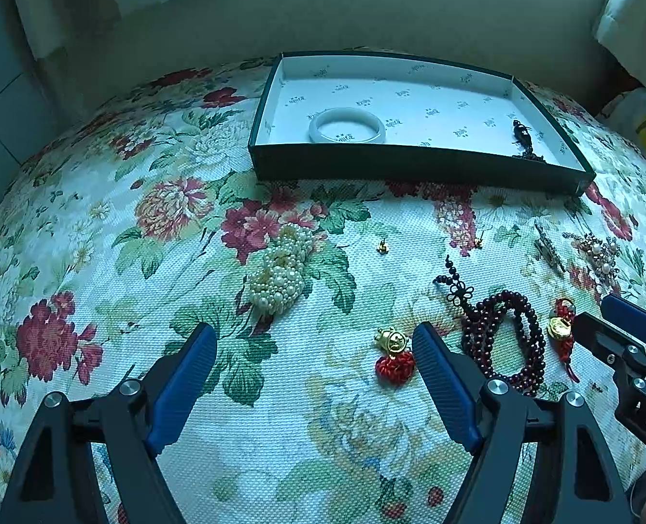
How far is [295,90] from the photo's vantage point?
305 mm

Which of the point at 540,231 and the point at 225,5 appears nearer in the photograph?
the point at 540,231

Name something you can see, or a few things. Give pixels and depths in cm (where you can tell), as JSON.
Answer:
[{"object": "white bangle", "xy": [347, 126]}, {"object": "small gold-and-red charm", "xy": [394, 354], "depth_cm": 15.3}]

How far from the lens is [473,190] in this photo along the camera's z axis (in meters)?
0.223

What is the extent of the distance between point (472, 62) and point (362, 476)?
2.338 feet

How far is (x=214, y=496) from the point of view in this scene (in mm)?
113

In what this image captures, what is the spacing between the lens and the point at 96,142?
282 millimetres

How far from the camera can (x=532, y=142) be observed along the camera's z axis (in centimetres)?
26.5

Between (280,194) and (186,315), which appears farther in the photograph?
(280,194)

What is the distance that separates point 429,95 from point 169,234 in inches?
12.70

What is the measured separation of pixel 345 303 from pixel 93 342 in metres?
0.175

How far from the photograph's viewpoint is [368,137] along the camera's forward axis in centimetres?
25.3

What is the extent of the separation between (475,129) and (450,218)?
0.145 meters

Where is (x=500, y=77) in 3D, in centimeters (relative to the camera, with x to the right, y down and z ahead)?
(25.4, -25.6, 30.5)

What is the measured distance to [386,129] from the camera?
26.1cm

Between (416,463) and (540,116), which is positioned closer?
(416,463)

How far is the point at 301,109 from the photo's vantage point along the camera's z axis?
281 mm

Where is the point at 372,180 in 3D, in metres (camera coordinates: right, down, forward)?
(0.039, -0.064, 0.226)
